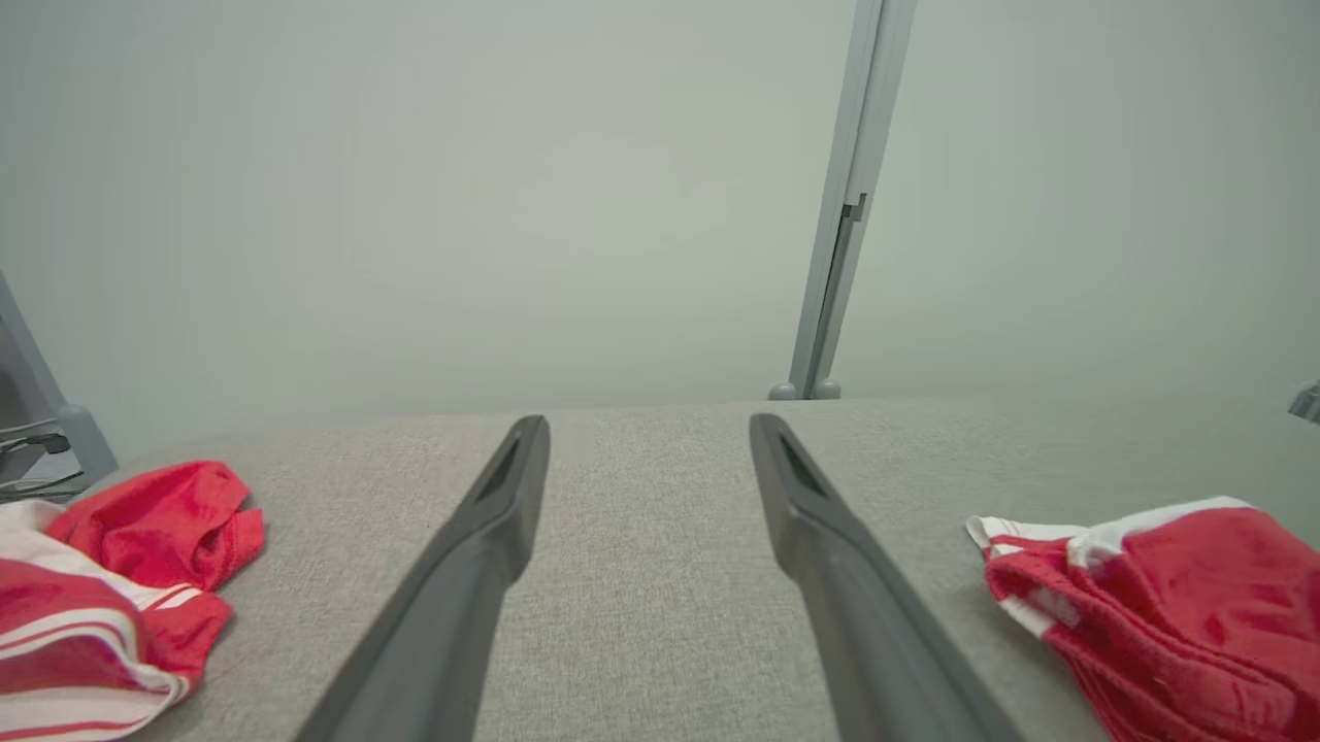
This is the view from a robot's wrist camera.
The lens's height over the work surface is 187 mm.
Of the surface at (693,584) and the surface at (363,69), the surface at (363,69) is higher.
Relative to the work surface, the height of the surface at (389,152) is 185 mm.
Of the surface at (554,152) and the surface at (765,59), the surface at (765,59) is higher.
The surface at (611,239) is 89 mm above the work surface.
